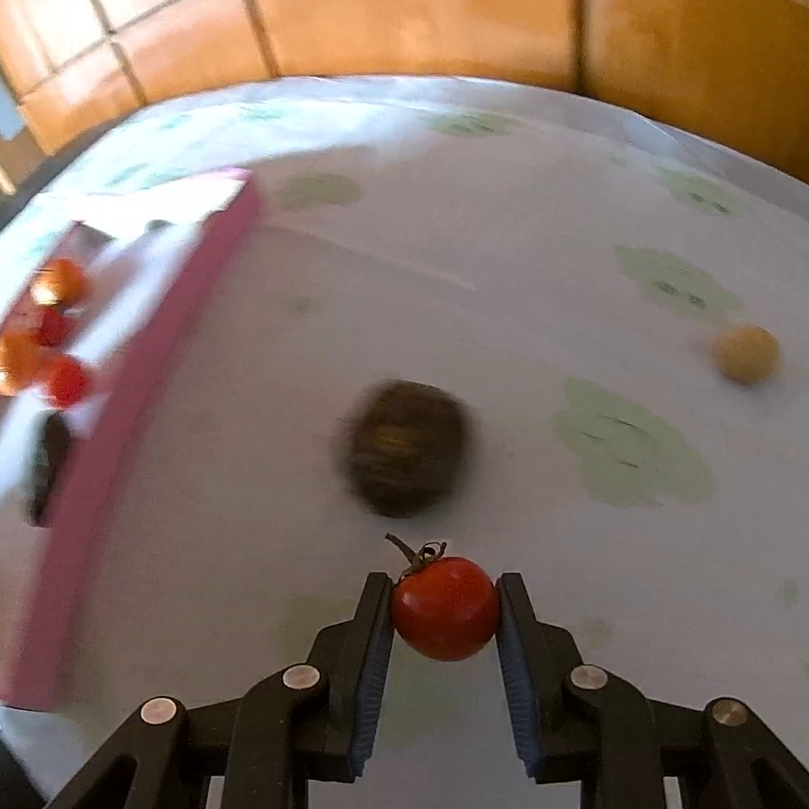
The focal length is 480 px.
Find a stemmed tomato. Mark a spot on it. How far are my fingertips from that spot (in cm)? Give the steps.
Where the fingertips would meet: pixel (448, 592), depth ≈ 12.9 cm
Stemmed tomato: pixel (447, 606), depth ≈ 10.3 cm
Ahead = object depth − fingertip depth = 10.3 − 12.9 = -2.6 cm
Right of the fingertips ≈ 0.0 cm
Down from the fingertips ≈ -0.4 cm
Distance = √(ahead² + right² + down²) = √((-2.6)² + 0.0² + (-0.4)²) = 2.6 cm
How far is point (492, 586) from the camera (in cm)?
11.1
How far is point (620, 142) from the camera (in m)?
0.250
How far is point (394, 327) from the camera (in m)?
0.196
